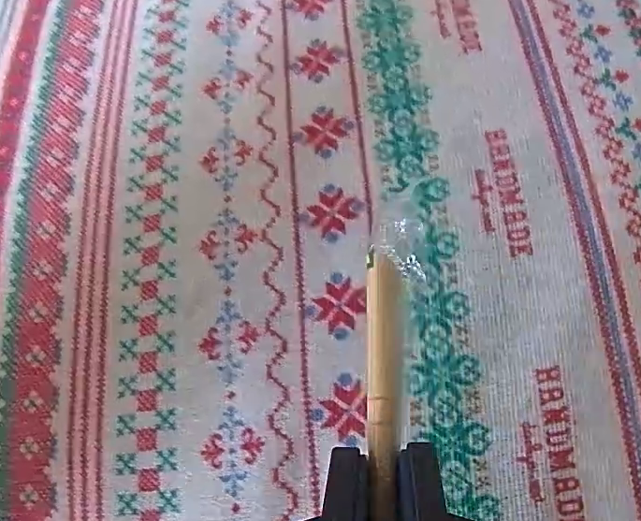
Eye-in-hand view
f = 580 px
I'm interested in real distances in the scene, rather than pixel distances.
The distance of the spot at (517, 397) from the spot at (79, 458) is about 12 centimetres.
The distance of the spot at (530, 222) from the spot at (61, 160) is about 16 centimetres.
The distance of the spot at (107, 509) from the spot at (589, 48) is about 19 centimetres.
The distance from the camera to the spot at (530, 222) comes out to 18 centimetres.
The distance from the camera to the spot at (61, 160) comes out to 23 centimetres.
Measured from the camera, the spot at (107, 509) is 17 centimetres away.
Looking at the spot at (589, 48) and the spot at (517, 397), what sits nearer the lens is the spot at (517, 397).
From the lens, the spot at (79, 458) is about 18 centimetres away.
